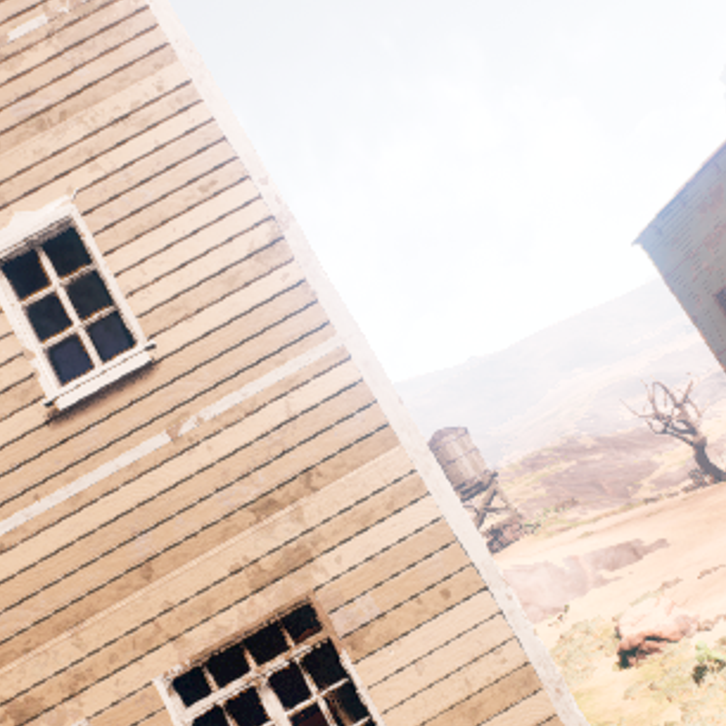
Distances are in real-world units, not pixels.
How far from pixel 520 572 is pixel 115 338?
15.7 m

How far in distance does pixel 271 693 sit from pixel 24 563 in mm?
2251

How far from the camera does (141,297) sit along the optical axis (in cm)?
661

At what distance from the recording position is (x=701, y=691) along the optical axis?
8.99m

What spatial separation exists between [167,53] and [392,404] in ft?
12.5

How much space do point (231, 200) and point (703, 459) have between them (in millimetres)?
37950

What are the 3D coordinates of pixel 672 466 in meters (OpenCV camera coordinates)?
(20.41, 7.06, 48.78)

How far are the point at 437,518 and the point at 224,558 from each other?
67.8 inches

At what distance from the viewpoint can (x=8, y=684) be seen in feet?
18.9

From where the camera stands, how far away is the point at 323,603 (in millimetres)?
5754

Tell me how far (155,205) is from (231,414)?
1.99 m

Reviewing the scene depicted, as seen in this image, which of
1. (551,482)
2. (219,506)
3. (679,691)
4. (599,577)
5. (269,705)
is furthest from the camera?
(551,482)

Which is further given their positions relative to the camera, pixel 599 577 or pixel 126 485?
pixel 599 577

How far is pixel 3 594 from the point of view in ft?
19.6

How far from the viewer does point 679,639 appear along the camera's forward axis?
11840mm

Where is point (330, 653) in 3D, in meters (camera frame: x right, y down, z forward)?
(-0.25, 2.34, 5.80)

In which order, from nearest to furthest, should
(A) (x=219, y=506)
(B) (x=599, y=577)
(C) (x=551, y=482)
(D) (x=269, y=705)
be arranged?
(D) (x=269, y=705) < (A) (x=219, y=506) < (B) (x=599, y=577) < (C) (x=551, y=482)

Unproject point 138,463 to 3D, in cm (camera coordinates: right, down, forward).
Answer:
(-182, 86, 620)

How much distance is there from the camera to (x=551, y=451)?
59.9 meters

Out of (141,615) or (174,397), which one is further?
(174,397)

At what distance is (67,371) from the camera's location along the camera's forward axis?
13.1m

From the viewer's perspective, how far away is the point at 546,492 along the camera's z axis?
4958 cm

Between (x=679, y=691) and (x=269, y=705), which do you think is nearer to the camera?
(x=269, y=705)
